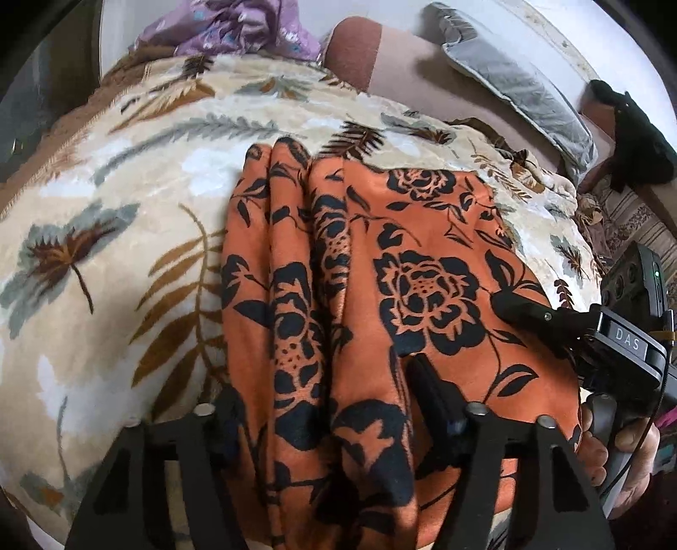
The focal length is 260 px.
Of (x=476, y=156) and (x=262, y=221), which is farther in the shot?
(x=476, y=156)

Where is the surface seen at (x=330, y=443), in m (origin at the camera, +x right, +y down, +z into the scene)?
(-0.002, 0.053, 0.080)

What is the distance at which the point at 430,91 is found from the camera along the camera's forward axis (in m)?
0.418

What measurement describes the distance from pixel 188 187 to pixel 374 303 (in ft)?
0.598

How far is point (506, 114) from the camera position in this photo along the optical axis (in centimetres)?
42.3

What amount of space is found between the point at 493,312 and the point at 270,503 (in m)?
0.145

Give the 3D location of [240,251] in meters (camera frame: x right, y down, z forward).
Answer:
(-0.050, -0.020, 0.126)

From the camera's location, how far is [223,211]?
0.588ft

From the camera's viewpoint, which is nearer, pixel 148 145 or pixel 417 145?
pixel 148 145

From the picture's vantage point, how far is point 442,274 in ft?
0.461

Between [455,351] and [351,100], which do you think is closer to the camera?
[455,351]

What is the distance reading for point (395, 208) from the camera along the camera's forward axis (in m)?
0.177

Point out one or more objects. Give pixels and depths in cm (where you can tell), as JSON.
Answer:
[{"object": "orange floral garment", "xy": [381, 297]}, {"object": "leaf-print blanket", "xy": [127, 236], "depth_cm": 13.8}]

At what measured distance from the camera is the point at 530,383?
102mm

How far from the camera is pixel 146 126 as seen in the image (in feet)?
0.689

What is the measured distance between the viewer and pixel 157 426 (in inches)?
2.54

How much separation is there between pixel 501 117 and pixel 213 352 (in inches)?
28.28

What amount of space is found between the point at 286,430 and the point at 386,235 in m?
0.117
